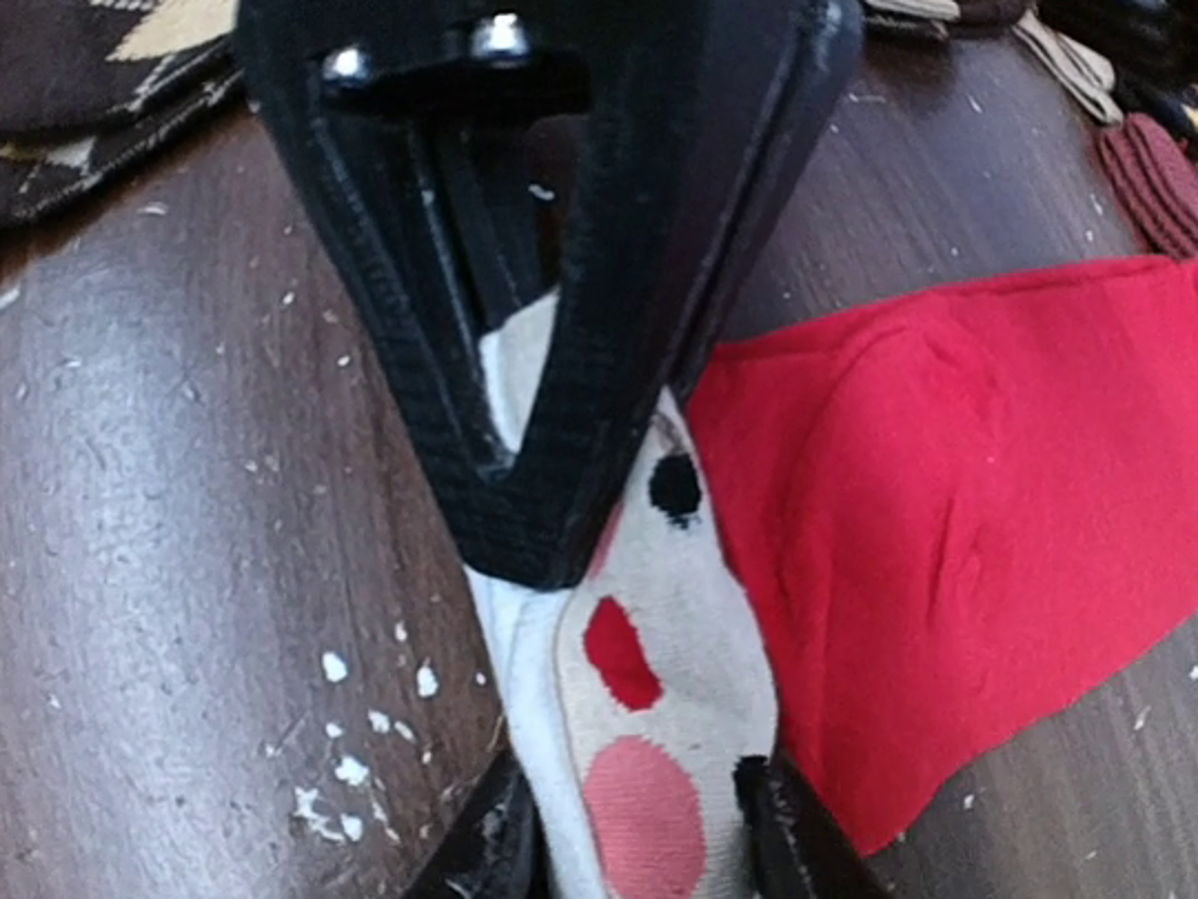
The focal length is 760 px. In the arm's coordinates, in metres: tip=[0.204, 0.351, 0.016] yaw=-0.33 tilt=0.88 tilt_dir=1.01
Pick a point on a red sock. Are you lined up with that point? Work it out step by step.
Red sock: pixel (986, 485)
Where the gripper would land if it went straight down: (641, 779)
Error right in the picture ≈ 0.063 m
Error up in the picture ≈ 0.045 m
Picture right, in the arm's axes = (cos(yaw), sin(yaw)) = (cos(-0.33), sin(-0.33)) = (0.946, -0.324)
Picture up, in the arm's axes = (-sin(yaw), cos(yaw)) = (0.324, 0.946)
Move = error right * picture right + error up * picture up = 0.063 * (0.946, -0.324) + 0.045 * (0.324, 0.946) = (0.074, 0.022) m
Goal = tip + move = (0.204, 0.351) + (0.074, 0.022) = (0.278, 0.373) m
Length of the move = sqrt(0.074^2 + 0.022^2) = 0.077 m
Lined up (within 0.02 m)? 0.077 >= 0.02, so no
